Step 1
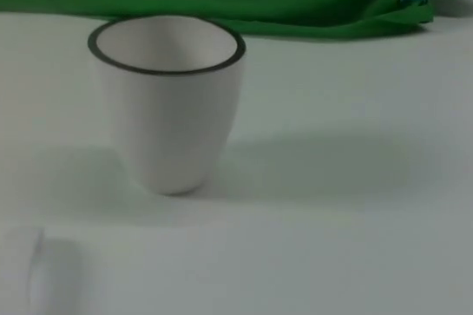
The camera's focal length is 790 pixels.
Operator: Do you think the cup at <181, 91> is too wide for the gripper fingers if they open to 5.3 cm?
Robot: Yes
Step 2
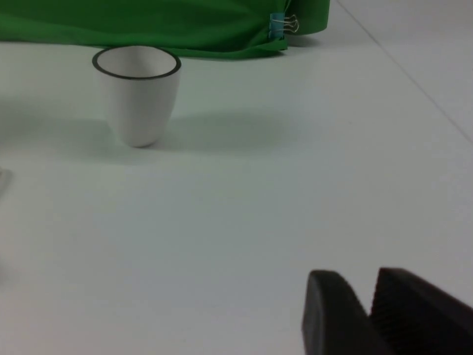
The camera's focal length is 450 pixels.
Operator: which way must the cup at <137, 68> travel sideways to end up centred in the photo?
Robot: Right
